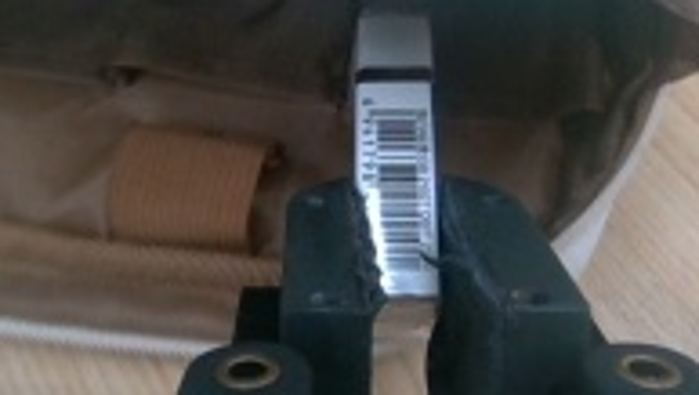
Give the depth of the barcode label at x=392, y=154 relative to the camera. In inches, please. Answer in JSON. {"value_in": 3.8}
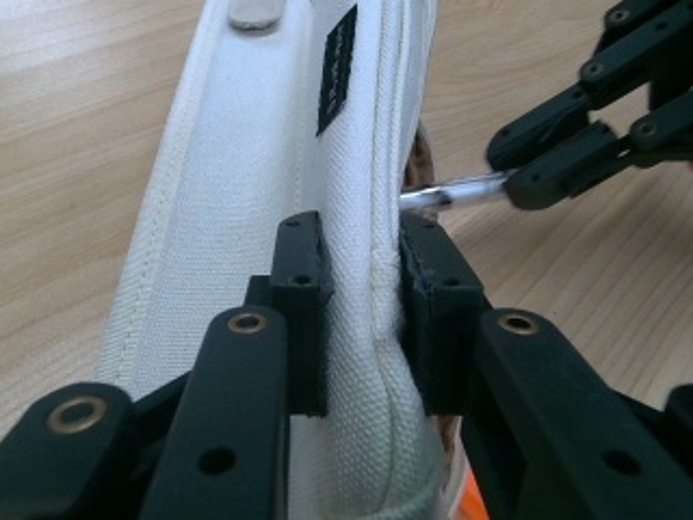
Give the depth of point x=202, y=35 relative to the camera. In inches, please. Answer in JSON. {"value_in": 8.8}
